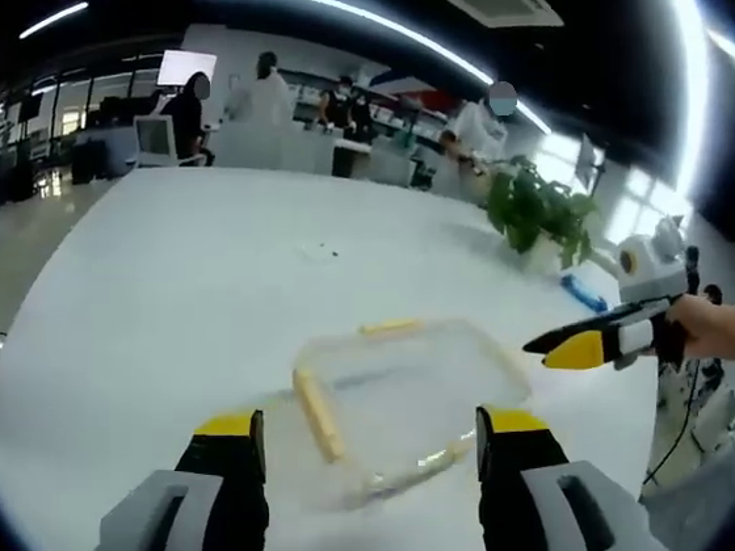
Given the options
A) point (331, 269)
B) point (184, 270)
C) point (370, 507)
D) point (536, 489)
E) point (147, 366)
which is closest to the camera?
point (536, 489)

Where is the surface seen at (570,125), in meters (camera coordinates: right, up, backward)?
(3.482, 2.629, -3.319)

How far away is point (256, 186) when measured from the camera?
68.0 centimetres

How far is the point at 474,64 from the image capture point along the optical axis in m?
3.187

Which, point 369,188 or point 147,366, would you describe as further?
point 369,188

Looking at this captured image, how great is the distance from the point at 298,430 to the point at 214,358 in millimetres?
101

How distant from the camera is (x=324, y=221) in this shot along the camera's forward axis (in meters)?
0.571

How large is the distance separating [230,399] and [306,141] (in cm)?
98.3

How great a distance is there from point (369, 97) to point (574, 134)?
377.4 cm

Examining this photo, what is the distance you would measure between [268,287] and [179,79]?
2.688 metres

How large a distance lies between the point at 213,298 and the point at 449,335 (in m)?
0.293

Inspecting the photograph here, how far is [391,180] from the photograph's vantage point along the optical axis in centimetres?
259.0

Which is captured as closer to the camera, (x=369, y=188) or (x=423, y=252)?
(x=423, y=252)

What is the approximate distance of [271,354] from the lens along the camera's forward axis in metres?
0.243

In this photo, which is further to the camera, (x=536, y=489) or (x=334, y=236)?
(x=334, y=236)

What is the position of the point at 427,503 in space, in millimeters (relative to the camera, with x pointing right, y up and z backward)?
(44, -169, -152)

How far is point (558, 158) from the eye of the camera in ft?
12.758

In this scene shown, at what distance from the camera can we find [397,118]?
170.16 inches

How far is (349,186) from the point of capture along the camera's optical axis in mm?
918

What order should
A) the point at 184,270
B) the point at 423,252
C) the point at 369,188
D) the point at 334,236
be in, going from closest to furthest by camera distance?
the point at 184,270 → the point at 334,236 → the point at 423,252 → the point at 369,188

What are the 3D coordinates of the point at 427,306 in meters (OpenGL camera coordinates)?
(0.085, -0.044, -0.391)

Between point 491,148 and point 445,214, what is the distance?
0.859m

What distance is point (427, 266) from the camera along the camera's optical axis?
51.3 centimetres
